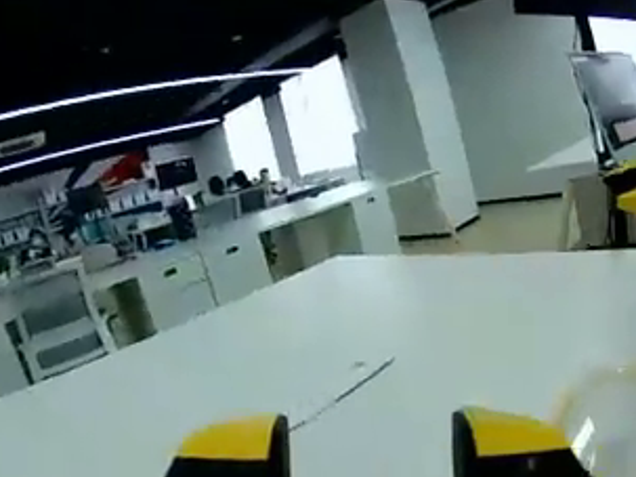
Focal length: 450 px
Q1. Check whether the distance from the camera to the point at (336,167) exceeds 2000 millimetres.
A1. yep

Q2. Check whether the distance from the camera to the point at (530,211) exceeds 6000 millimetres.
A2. nope

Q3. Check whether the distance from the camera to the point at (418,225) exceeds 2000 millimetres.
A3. yep

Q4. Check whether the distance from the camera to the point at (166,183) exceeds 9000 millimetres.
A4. nope

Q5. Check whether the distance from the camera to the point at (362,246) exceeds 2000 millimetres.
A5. yep

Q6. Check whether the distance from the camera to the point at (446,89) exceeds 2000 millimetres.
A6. yep

